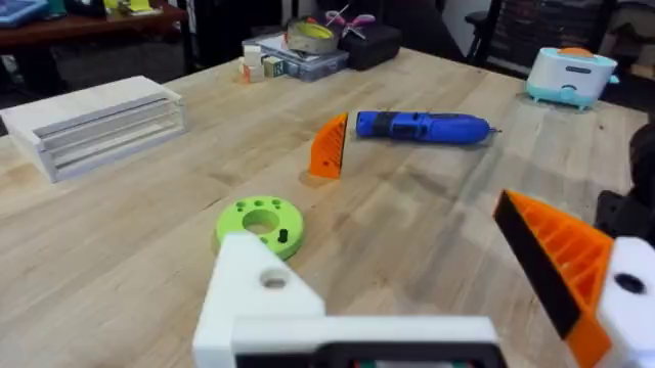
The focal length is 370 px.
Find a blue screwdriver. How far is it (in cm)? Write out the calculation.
Pixel: (422, 127)
Opposite edges: (356, 125), (498, 130)
Apparent span = √((498 − 356)² + (130 − 125)²) = 142 px
Actual span ≈ 22.4 cm
Distance from the camera = focal length × actual span / apparent span = 370 × 22.4 / 142 = 58.4 cm
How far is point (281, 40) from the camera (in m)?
0.812
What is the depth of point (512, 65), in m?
1.637
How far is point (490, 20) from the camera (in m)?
1.621
